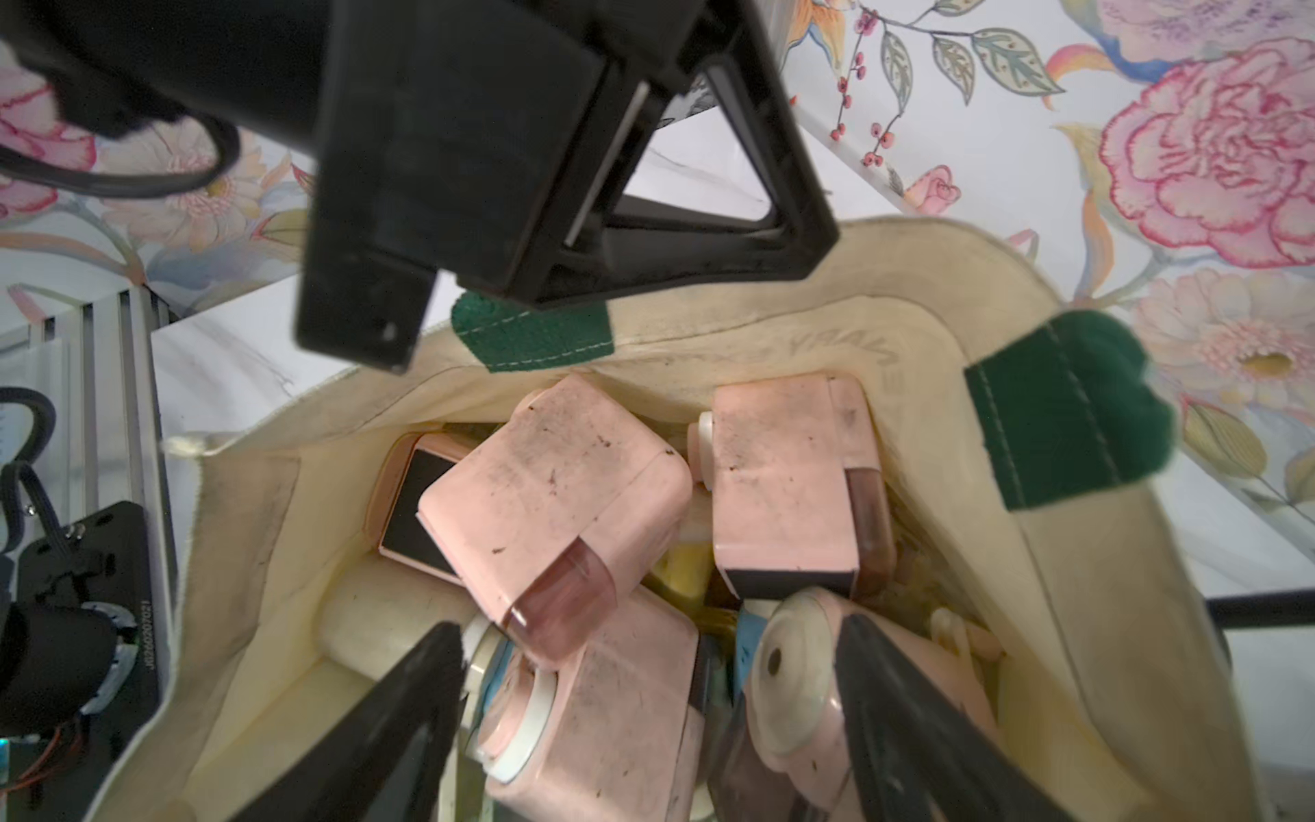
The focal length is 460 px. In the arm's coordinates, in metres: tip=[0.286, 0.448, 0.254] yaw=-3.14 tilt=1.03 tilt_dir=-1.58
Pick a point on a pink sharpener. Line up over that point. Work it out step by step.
Pink sharpener: pixel (624, 710)
Spot straight below the gripper: (638, 677)
Gap right in the picture: about -0.005 m
Gap up in the picture: about -0.009 m
Picture right, in the arm's axes = (cos(yaw), sin(yaw)) = (cos(-3.14), sin(-3.14)) = (-1.000, -0.002)
Picture up, in the arm's axes = (-sin(yaw), cos(yaw)) = (0.002, -1.000)
Move = gap right * picture right + gap up * picture up = -0.005 * (-1.000, -0.002) + (-0.009) * (0.002, -1.000) = (0.005, 0.009) m
New position = tip + move = (0.286, 0.448) + (0.005, 0.009) = (0.291, 0.457) m
Length of the move = sqrt(0.005^2 + 0.009^2) = 0.010 m
Already lined up (within 0.02 m)? 0.010 < 0.02, so yes
